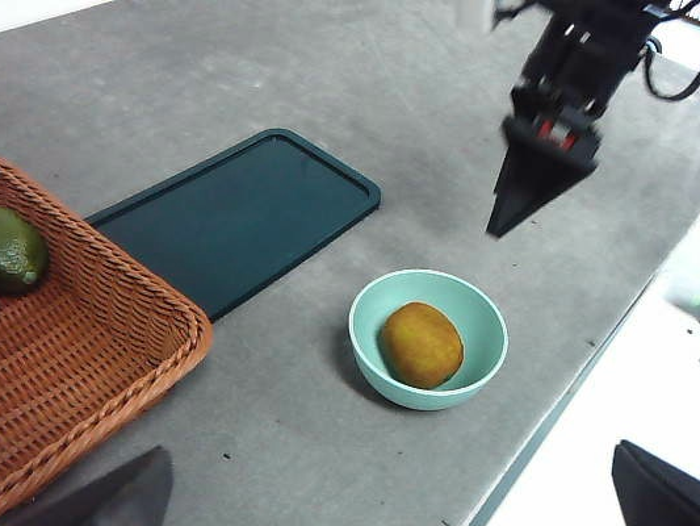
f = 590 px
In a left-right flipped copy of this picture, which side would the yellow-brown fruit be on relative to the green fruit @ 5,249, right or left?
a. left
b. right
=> a
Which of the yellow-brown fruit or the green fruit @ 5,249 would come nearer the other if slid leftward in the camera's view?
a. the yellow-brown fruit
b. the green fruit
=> a
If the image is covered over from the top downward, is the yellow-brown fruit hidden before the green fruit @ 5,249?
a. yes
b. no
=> b
